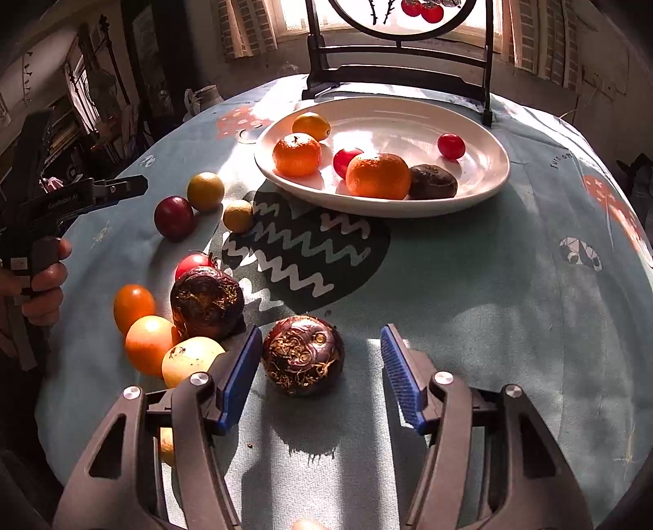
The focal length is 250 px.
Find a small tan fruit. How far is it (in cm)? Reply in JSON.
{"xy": [238, 215], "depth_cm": 18.7}
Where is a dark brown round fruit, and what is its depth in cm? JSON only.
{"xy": [303, 354], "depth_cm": 11.2}
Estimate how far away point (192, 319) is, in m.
0.12
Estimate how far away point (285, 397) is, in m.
0.12
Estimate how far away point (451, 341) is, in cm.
12.0
